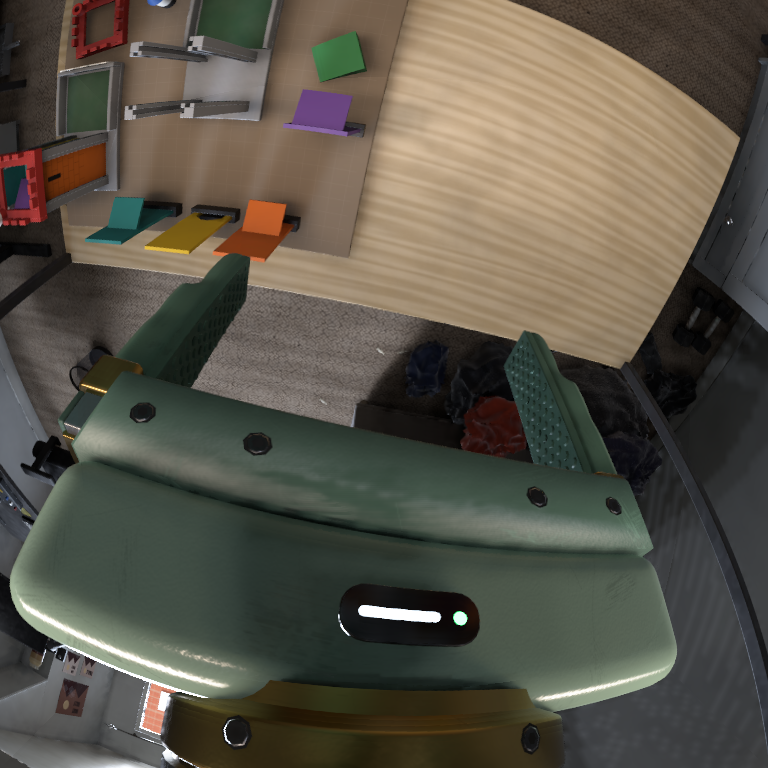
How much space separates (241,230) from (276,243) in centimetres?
5.8

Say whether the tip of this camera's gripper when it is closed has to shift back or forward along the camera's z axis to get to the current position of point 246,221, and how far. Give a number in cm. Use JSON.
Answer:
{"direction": "forward", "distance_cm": 26.1}

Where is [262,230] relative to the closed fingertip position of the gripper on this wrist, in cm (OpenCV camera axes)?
(-14.2, -15.0, 26.5)

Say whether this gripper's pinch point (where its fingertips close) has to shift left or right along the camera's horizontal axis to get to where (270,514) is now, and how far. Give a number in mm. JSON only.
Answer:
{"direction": "left", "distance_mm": 17}

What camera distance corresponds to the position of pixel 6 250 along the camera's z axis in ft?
3.798

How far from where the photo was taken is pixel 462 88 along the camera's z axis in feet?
1.203

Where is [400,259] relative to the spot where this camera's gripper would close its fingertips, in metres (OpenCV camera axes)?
(0.022, -0.144, 0.370)

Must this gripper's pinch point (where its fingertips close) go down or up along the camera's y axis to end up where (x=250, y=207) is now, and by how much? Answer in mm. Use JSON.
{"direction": "up", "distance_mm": 179}

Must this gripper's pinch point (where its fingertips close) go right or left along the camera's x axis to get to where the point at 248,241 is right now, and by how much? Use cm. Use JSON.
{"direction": "left", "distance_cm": 14.9}

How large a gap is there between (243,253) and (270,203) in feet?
0.302

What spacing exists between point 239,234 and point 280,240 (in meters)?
0.049

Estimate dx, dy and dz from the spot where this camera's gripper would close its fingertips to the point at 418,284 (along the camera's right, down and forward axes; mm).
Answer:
(48, -114, 394)

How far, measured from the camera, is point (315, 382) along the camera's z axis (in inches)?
67.49

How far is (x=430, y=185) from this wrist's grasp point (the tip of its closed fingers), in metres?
0.380

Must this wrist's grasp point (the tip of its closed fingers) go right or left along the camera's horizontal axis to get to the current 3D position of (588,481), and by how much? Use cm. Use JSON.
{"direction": "right", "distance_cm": 4.2}

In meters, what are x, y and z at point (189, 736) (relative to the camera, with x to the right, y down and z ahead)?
(-0.022, 0.040, 0.028)

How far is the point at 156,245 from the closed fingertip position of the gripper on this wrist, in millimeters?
340

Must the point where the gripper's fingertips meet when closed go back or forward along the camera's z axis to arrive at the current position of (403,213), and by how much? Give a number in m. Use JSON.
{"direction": "forward", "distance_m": 0.327}

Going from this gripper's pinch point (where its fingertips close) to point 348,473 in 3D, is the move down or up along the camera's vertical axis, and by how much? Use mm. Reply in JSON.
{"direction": "down", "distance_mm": 42}

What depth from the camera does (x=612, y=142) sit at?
38.5 cm
